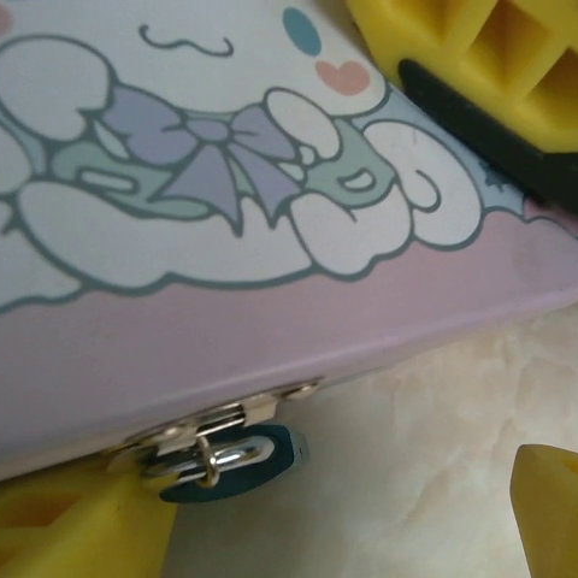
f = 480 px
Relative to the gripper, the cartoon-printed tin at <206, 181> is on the left.
